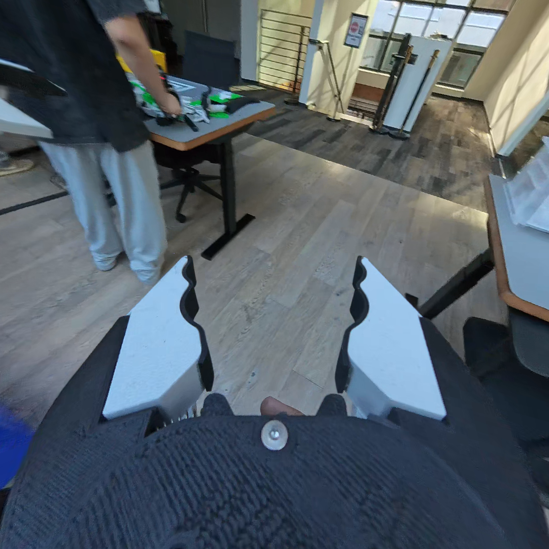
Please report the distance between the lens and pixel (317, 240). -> 1791 mm
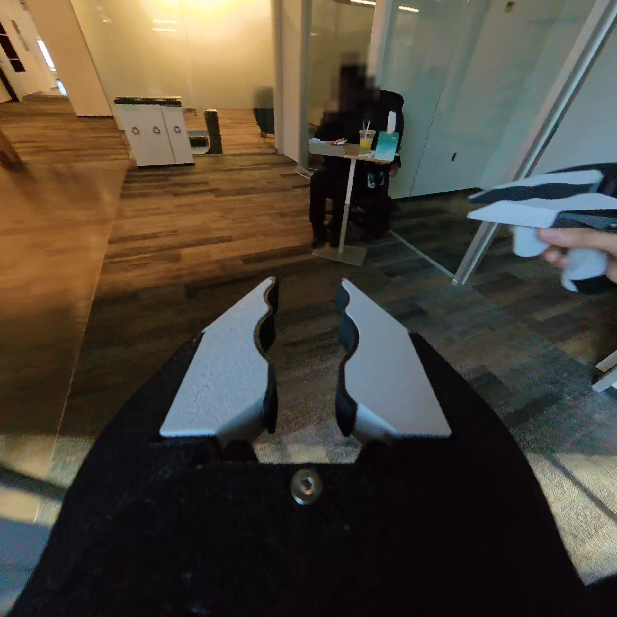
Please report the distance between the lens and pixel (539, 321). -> 1724 mm
